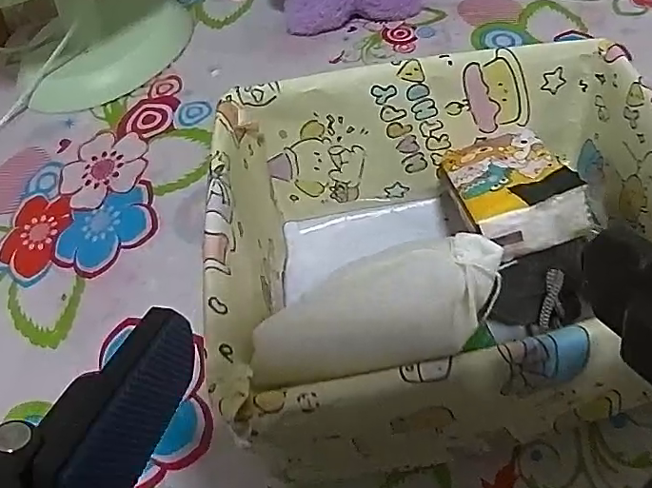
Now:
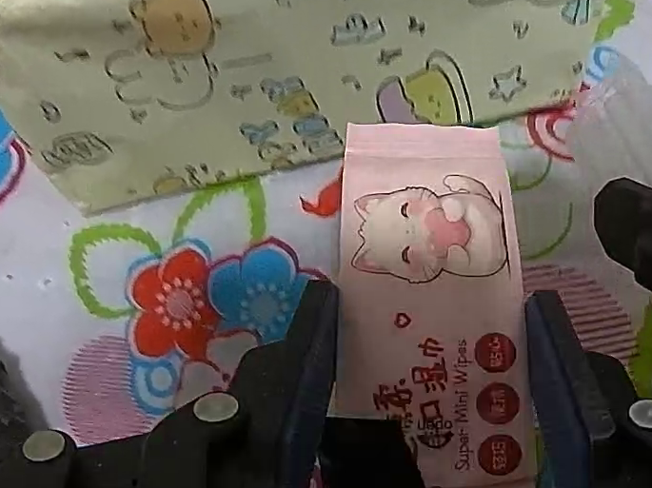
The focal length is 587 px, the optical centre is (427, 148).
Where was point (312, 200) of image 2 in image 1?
[490, 480]
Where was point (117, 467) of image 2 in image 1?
on the gripper
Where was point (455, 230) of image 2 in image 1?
out of view
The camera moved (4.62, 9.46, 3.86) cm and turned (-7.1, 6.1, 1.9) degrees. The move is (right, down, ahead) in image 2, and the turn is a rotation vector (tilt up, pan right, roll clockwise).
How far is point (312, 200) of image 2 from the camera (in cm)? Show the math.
Same point in image 1: (490, 480)
Lens distortion: too large to triangulate
Estimated depth ≈ 19.9 cm
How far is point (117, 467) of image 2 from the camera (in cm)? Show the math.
Same point in image 1: it moves with the camera, so can't triangulate
Estimated depth ≈ 6.2 cm
